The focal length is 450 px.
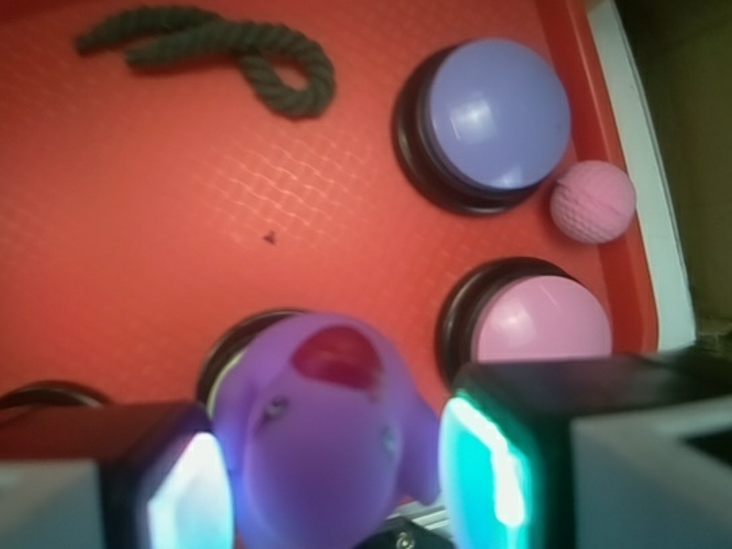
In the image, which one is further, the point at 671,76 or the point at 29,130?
the point at 671,76

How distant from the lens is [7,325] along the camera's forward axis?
0.648ft

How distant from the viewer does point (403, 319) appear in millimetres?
234

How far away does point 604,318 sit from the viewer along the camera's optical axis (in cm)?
22.7

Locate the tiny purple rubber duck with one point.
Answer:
[322, 456]

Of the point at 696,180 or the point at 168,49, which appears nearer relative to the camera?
the point at 168,49

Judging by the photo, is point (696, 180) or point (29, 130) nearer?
point (29, 130)

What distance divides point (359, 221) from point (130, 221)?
4.44 inches

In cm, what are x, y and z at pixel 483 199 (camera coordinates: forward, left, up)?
(22.1, -5.7, 3.7)

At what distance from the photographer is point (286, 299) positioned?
0.223 meters

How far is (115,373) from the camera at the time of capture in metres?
0.208

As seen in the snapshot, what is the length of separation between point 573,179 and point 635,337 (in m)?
0.098

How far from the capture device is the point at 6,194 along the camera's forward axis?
0.643 feet

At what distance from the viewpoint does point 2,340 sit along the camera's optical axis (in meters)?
0.197

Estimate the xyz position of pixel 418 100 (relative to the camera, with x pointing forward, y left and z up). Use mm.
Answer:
(212, -25, 82)

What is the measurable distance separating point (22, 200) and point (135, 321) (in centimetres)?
8.1

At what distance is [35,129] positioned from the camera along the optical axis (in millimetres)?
198
